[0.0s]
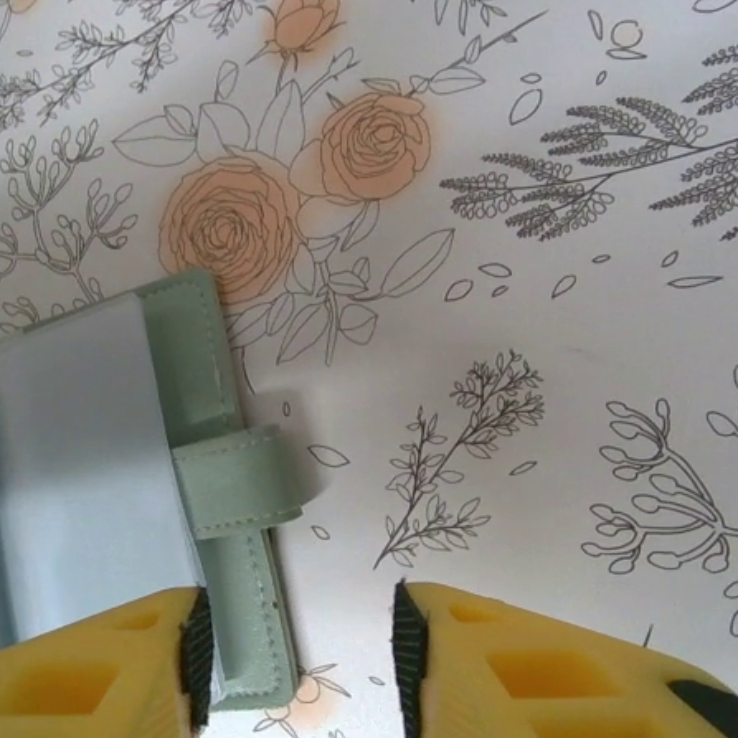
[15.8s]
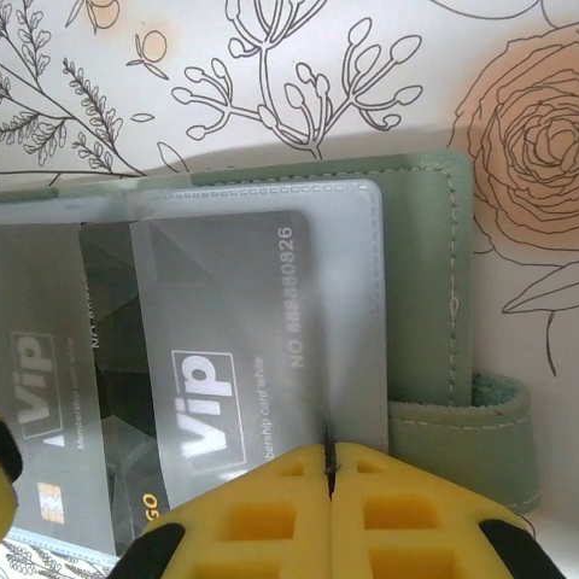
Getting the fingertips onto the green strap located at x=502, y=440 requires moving 1.2 inches right, 0.5 inches up and 0.2 inches back.
